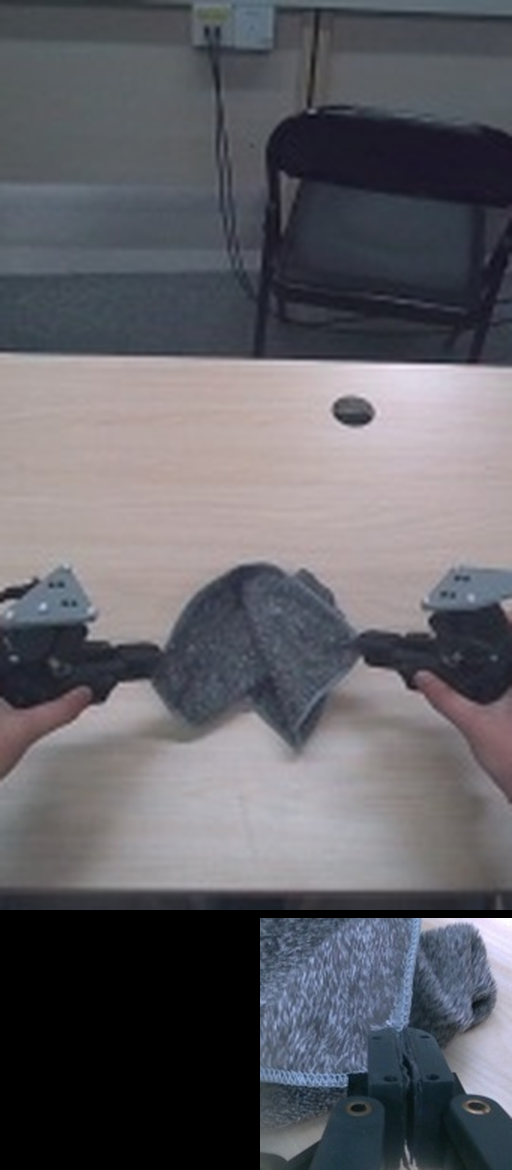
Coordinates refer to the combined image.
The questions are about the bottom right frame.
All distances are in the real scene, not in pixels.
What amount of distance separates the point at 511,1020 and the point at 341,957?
0.101m

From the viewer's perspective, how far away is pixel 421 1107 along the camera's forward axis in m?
0.077

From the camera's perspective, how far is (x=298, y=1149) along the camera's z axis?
161 mm

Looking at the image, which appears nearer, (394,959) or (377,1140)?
(377,1140)

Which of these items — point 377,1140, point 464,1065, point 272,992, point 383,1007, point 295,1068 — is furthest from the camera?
point 272,992

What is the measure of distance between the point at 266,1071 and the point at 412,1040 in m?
0.061

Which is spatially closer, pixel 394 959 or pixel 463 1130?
pixel 463 1130

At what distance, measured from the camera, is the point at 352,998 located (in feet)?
0.528

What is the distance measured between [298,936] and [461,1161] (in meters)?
0.180

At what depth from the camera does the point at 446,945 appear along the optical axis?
0.547ft

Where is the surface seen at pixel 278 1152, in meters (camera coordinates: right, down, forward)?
(-0.054, 0.054, 0.162)

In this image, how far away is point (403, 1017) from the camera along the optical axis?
138 mm

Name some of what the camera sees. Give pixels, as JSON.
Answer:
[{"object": "cloth", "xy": [301, 983]}]

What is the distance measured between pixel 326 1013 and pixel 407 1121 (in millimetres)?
88

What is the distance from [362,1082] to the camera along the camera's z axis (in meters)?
0.086

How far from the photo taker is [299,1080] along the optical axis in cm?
12.3

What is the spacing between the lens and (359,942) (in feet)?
0.585

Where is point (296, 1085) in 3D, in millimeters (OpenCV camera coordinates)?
(-34, 16, 124)
